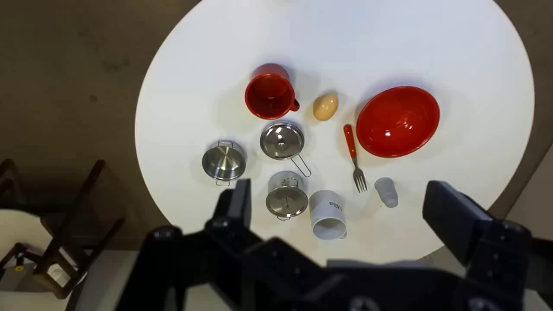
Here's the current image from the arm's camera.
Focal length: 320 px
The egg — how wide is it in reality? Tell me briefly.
Probably around 5.1 cm.
